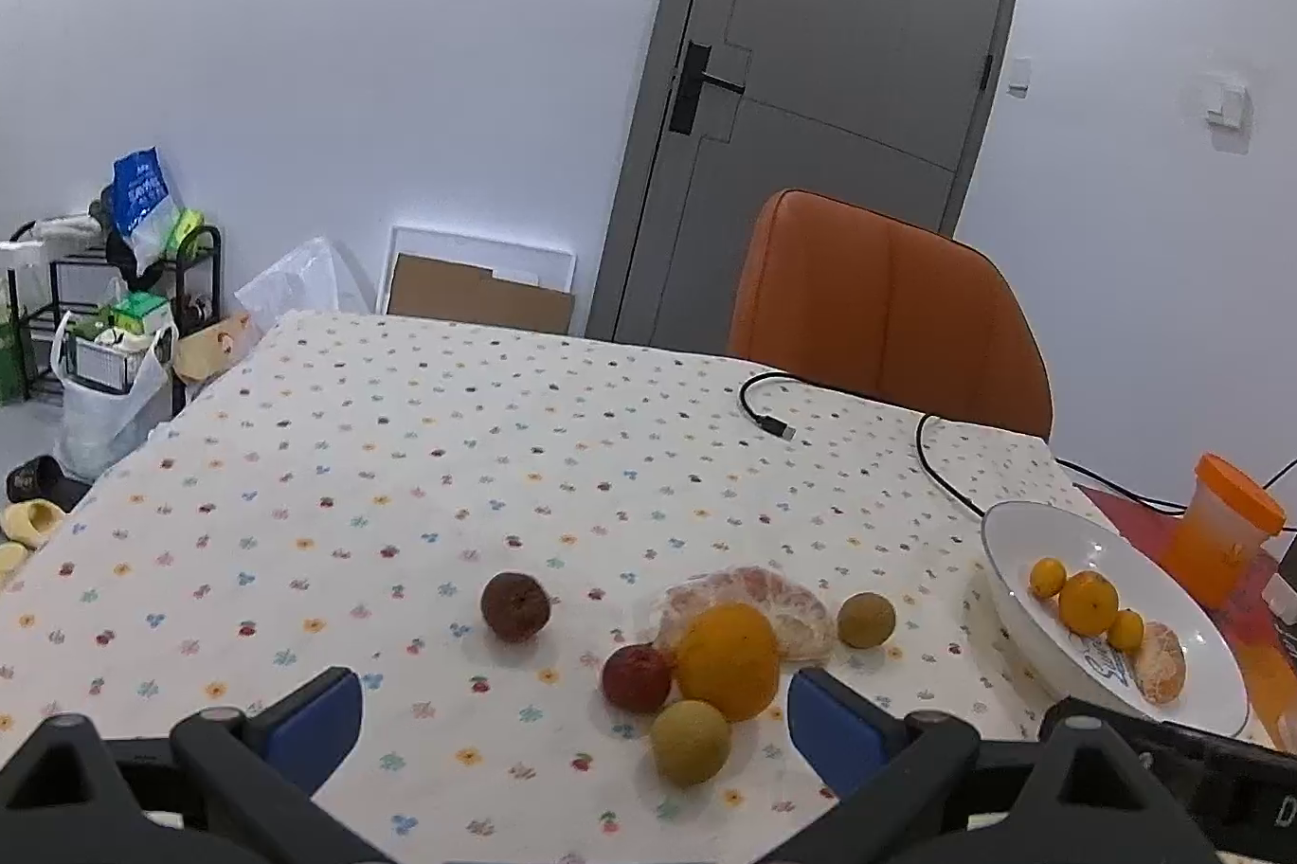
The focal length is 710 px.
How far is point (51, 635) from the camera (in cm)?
20.2
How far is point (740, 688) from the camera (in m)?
0.228
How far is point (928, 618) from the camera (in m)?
0.317
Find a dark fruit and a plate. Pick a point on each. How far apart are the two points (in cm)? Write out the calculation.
Dark fruit: pixel (514, 604), depth ≈ 25.1 cm
Plate: pixel (1019, 531), depth ≈ 36.4 cm
Gap in the image plane ≈ 28.8 cm
Depth gap = 36.4 - 25.1 = 11.3 cm
Straight-line distance = sqrt(gap in the image plane^2 + depth gap^2) = sqrt(28.8^2 + 11.3^2) = 30.9 cm
